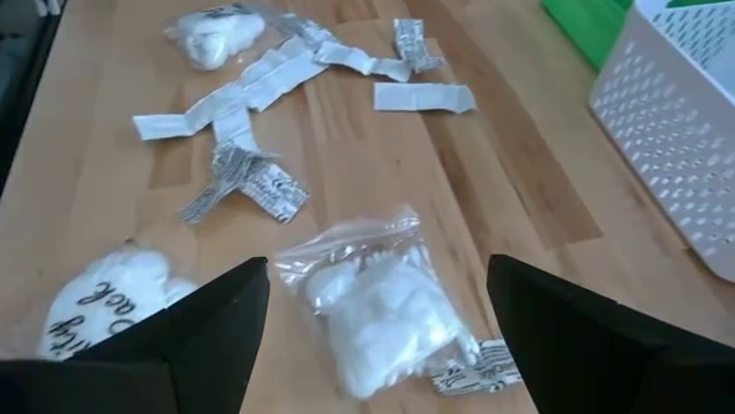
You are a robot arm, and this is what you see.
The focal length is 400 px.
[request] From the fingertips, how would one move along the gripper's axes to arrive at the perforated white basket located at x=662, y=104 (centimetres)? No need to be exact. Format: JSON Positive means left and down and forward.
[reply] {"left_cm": -19, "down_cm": -2, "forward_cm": 17}
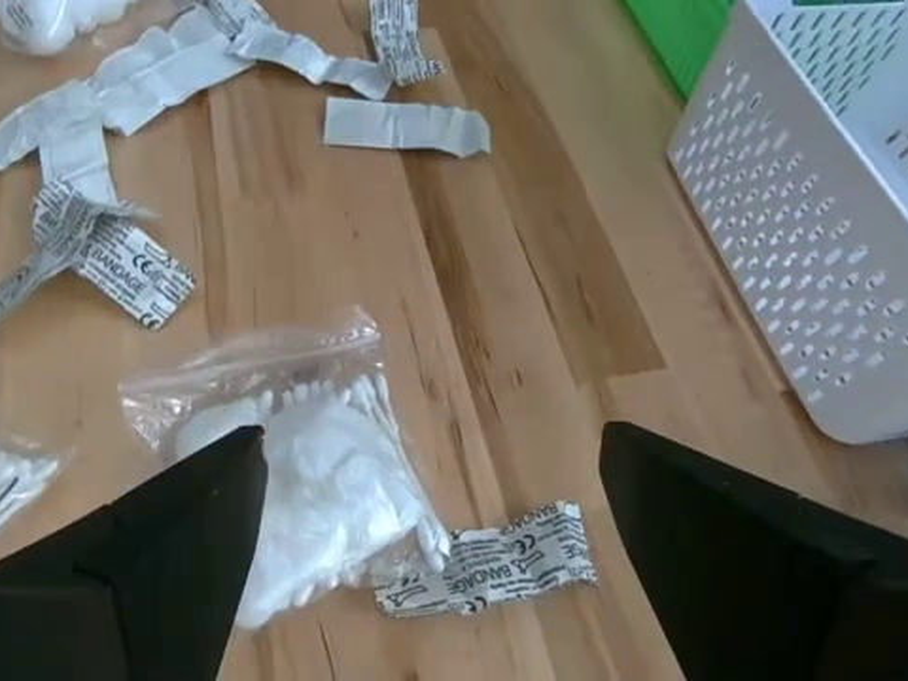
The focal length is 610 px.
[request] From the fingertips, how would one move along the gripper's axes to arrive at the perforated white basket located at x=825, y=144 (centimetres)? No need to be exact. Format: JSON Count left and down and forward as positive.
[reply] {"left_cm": -15, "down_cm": -5, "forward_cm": 13}
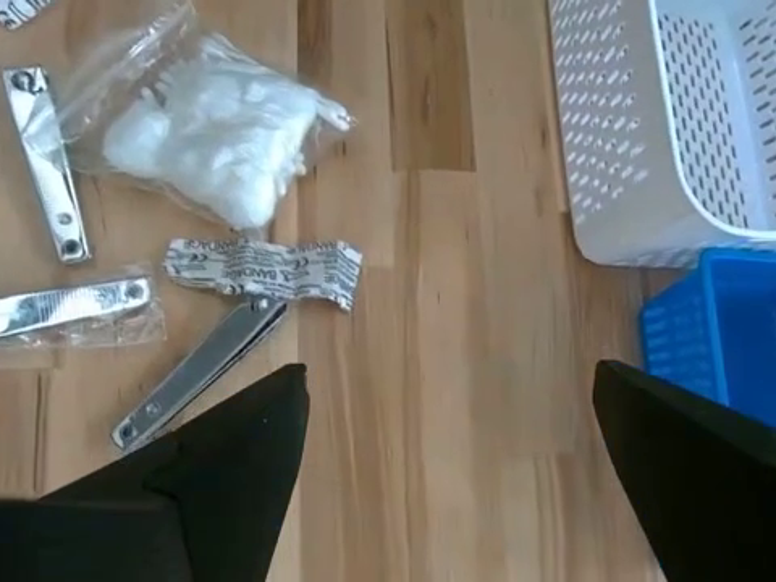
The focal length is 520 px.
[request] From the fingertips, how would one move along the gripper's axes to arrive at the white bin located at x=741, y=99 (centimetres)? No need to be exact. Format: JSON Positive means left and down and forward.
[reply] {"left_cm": -19, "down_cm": -5, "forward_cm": 24}
